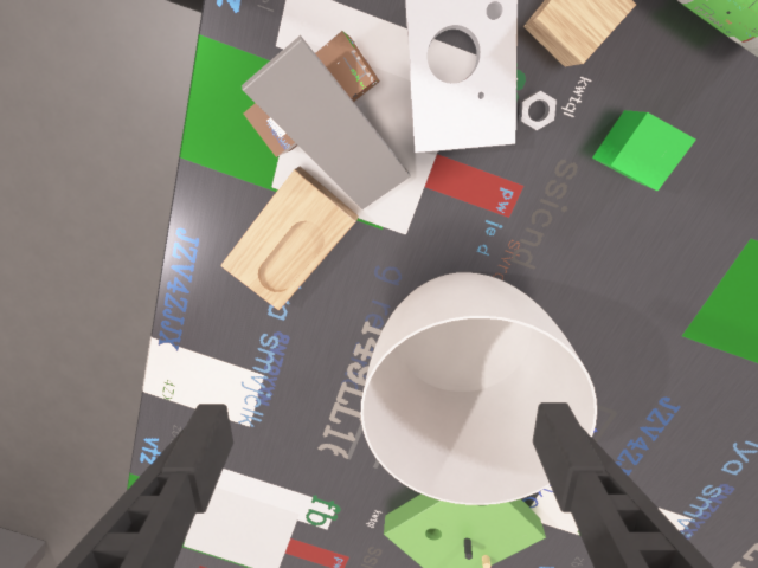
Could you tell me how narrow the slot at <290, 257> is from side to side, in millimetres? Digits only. 25
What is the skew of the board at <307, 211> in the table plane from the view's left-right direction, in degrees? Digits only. 50
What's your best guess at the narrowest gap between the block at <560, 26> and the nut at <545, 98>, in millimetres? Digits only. 19
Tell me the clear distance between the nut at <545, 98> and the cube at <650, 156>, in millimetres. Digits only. 37
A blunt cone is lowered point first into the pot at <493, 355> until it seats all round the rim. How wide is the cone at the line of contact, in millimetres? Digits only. 128
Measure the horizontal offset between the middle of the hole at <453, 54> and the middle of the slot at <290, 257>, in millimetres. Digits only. 165
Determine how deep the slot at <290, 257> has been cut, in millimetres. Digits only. 5
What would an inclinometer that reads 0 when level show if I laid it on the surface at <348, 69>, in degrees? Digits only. 0
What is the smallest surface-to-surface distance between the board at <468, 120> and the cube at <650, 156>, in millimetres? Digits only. 54
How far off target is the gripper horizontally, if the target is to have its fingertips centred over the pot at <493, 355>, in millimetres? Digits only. 110
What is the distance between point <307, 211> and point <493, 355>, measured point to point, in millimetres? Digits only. 177
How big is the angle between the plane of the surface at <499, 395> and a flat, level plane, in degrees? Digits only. 72
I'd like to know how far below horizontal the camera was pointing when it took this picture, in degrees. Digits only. 67
